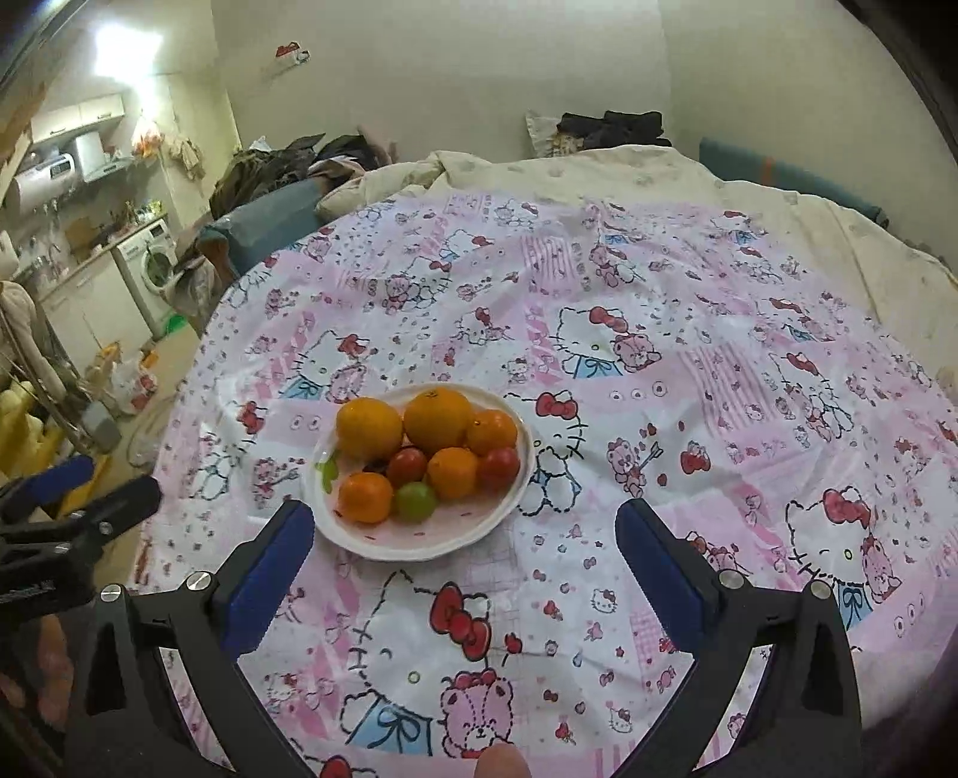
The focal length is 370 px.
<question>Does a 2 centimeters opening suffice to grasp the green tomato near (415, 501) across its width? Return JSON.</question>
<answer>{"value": false}</answer>
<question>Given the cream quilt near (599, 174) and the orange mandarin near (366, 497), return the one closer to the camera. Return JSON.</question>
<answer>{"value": "orange mandarin"}</answer>
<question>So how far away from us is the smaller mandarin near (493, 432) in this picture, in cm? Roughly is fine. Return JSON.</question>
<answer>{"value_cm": 30}</answer>
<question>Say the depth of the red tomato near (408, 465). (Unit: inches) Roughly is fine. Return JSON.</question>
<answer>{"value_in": 11}</answer>
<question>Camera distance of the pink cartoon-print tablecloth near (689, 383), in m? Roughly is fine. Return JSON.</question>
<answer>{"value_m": 0.31}</answer>
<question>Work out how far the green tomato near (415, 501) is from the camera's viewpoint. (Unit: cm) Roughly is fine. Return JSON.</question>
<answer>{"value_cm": 27}</answer>
